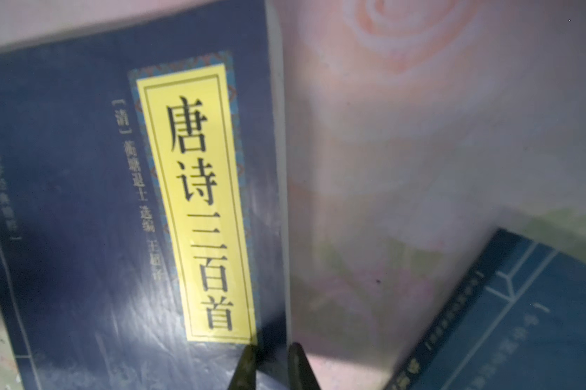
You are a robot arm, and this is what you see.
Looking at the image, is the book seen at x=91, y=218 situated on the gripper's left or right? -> My answer: left.
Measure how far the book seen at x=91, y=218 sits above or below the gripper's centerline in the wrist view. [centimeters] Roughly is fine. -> Offset is 5 centimeters up.
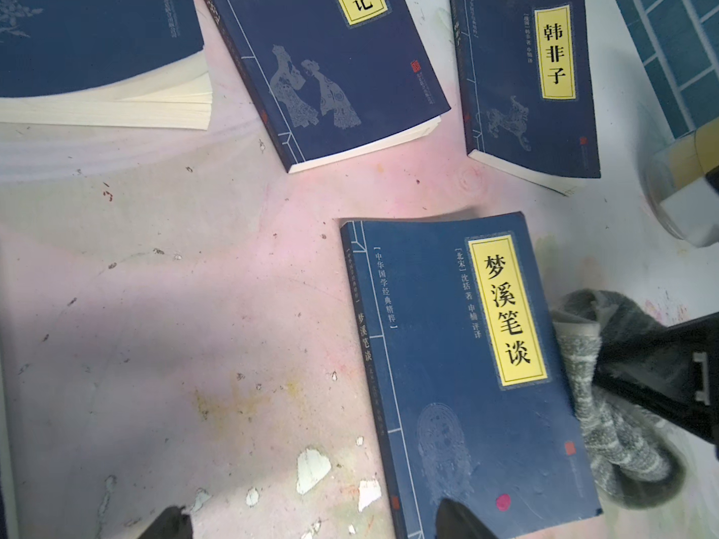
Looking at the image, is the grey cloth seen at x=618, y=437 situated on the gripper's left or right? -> My answer: right.
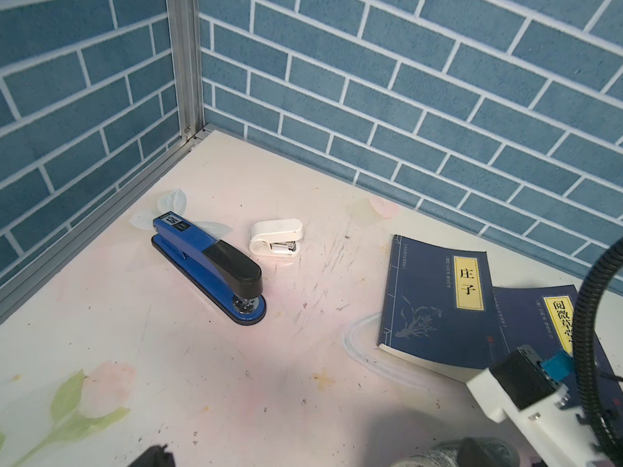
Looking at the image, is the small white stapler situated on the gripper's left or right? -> My answer: left.
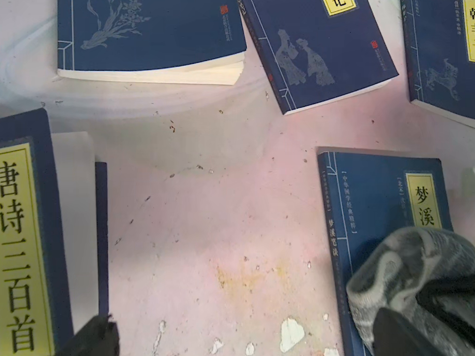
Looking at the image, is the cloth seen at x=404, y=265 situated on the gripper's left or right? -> My answer: right.
